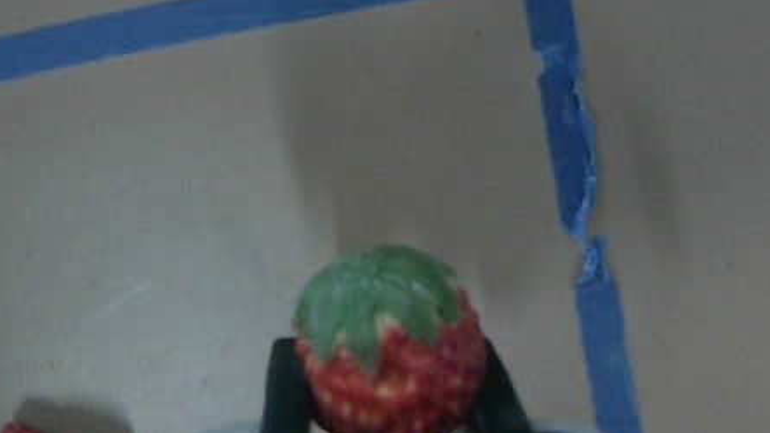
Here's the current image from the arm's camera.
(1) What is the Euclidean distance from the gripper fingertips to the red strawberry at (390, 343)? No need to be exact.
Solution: 4 centimetres
